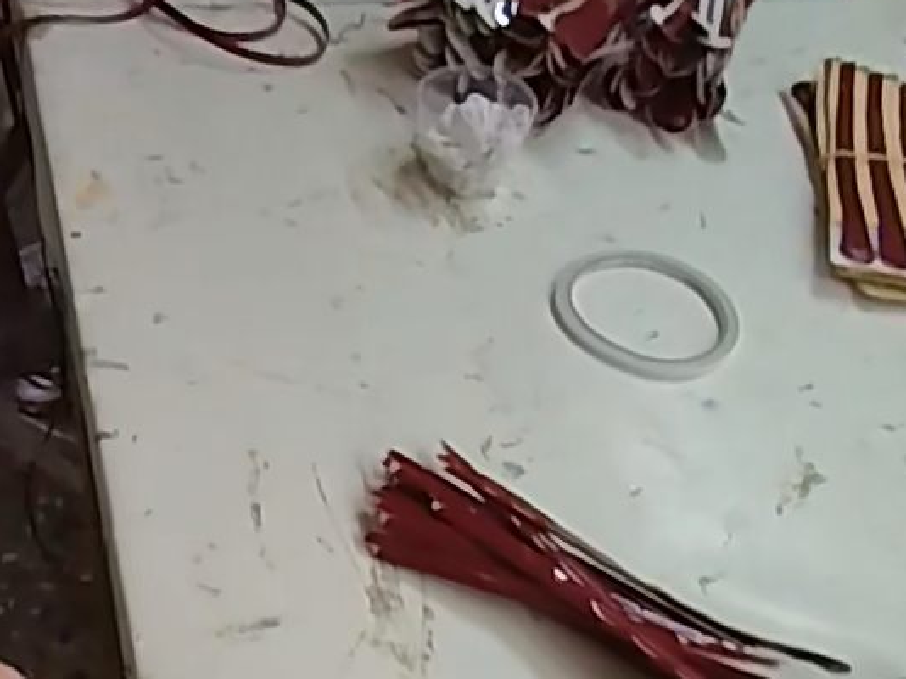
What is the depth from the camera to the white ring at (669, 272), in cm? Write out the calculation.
Edges: (555, 276), (733, 350)
Actual span across the view: about 9.8 cm
Apparent span = sqrt((733 - 555)^2 + (350 - 276)^2) = 193 px
Focal length: about 1000 px
Distance = focal length * actual span / apparent span = 1000 * 9.8 / 193 = 50.8 cm
